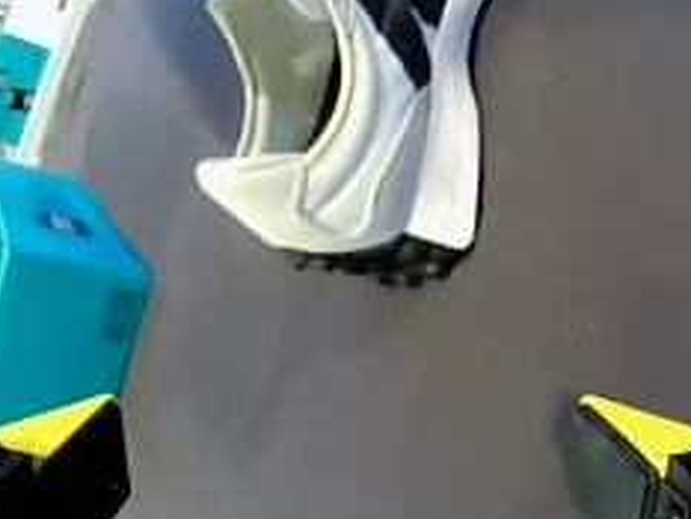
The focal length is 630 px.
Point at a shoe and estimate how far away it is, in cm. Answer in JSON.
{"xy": [351, 170], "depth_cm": 27.1}
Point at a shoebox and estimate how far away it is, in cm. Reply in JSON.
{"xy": [48, 298], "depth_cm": 48.9}
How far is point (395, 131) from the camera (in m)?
0.279
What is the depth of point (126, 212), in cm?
64.0
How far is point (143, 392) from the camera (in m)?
0.507
